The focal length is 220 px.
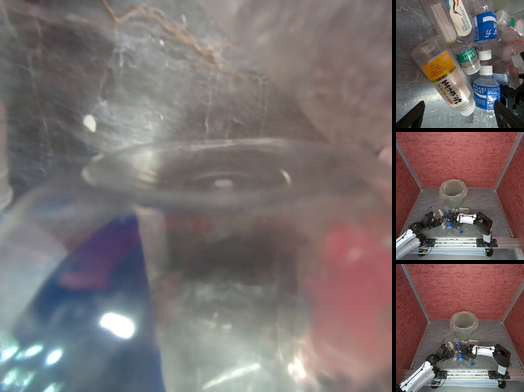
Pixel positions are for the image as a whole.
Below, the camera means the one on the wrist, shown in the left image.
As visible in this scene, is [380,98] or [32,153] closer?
[380,98]

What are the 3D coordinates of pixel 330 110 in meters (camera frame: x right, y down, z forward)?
(0.046, -0.028, 0.068)

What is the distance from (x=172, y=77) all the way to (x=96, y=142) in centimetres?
3.3

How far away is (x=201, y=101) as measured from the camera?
73 millimetres

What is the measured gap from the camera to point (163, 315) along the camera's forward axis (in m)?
0.063

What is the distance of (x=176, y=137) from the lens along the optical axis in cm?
7.8

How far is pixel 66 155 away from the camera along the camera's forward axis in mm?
85

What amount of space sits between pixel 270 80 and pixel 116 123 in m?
0.053

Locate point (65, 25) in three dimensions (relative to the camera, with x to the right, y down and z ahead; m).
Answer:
(-0.038, -0.048, 0.072)

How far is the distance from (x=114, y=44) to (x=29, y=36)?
25mm

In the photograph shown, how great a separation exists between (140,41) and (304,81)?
53mm

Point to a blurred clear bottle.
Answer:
[227, 272]

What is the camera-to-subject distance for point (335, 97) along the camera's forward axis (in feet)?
0.220

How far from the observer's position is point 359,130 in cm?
6.9

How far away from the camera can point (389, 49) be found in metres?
0.061

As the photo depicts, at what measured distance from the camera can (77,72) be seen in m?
0.076
